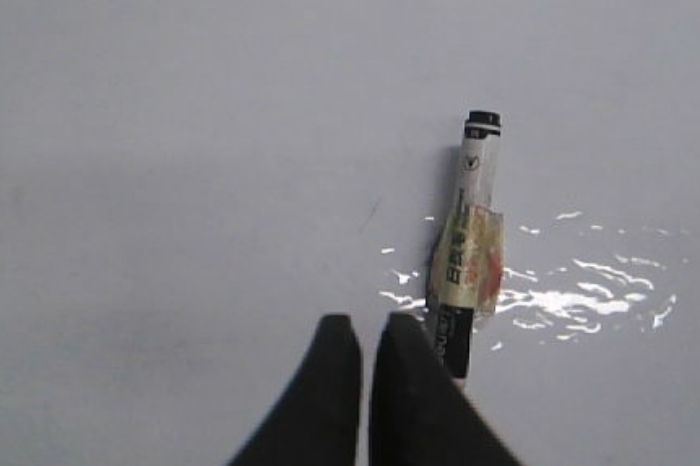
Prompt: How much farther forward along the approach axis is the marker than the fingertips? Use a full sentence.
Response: Projected onto the approach axis, the distance from the fingertips to the marker comes to 182 millimeters.

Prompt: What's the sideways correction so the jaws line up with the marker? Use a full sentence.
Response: The side-to-side move that centers the gripper on the marker is 40 millimeters to the right.

